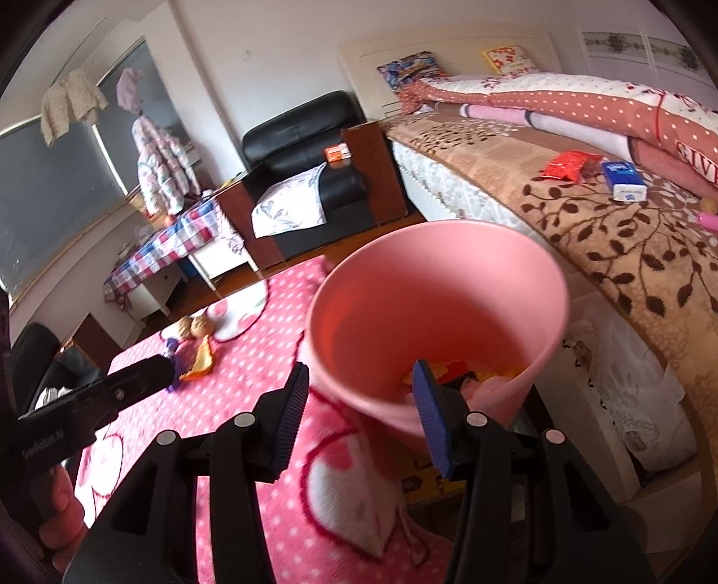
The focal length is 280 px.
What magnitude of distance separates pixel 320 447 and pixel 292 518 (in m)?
0.059

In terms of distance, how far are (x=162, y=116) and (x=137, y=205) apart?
73.9cm

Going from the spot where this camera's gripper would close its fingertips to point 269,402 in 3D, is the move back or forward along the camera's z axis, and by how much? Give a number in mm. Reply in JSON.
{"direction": "back", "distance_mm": 40}

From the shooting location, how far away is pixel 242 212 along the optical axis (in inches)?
51.56

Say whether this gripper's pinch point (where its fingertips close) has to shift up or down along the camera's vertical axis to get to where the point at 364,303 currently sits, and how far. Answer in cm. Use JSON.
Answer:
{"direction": "up", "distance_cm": 2.8}

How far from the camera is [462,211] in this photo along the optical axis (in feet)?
2.108

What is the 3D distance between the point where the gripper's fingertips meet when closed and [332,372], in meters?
0.077

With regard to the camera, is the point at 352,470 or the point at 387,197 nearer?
the point at 352,470

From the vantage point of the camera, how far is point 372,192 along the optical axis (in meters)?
1.316

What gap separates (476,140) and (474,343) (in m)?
0.509

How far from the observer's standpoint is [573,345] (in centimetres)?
31.1

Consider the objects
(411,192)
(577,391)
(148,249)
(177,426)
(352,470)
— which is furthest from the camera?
(148,249)

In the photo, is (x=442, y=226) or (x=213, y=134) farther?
(x=213, y=134)

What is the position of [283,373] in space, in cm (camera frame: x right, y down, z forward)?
(-7.2, 7.3, 24.8)

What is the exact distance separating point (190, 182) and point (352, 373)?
1.902m

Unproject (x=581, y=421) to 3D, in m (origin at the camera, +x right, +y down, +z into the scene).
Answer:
(0.350, 0.197, 0.297)

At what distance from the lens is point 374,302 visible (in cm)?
31.5

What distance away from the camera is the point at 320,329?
0.241 meters

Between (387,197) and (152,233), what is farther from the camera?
(152,233)

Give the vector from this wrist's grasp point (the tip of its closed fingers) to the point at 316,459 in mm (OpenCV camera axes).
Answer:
(-31, 77, 38)

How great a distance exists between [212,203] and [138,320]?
1304 millimetres

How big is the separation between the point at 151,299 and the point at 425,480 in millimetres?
2118

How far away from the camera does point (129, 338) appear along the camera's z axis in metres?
1.581

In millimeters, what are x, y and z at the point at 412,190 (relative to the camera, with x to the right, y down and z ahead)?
(246, -499, 1229)

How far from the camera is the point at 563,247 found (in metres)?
0.266

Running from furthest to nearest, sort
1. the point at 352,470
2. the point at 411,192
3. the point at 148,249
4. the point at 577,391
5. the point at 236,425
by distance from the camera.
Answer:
1. the point at 148,249
2. the point at 411,192
3. the point at 577,391
4. the point at 352,470
5. the point at 236,425

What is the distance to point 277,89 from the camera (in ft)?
4.825
